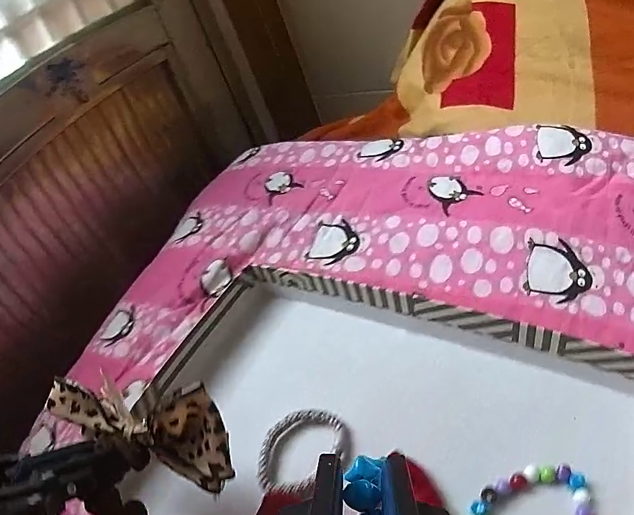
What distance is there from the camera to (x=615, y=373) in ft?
0.700

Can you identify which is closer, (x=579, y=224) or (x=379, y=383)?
(x=379, y=383)

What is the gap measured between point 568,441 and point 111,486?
0.847 ft

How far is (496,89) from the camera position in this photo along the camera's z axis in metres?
0.422

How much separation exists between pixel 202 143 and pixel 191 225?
0.261m

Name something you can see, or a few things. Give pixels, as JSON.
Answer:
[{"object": "grey hair tie", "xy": [305, 443]}]

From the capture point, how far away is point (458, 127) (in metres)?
0.445

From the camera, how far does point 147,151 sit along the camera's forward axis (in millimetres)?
621

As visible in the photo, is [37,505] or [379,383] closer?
[37,505]

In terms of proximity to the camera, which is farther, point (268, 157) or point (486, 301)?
point (268, 157)

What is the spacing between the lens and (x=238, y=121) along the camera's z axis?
75.9 centimetres

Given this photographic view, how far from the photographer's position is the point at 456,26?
0.470m

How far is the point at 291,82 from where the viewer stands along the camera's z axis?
2.613 feet

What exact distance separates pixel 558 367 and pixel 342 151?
0.346 metres

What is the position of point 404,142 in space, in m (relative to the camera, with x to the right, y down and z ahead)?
(0.091, -0.127, 0.465)

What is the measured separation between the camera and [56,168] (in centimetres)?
50.0

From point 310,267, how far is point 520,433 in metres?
0.231

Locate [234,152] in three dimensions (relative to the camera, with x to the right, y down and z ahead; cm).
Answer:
(-14.4, -19.0, 76.5)
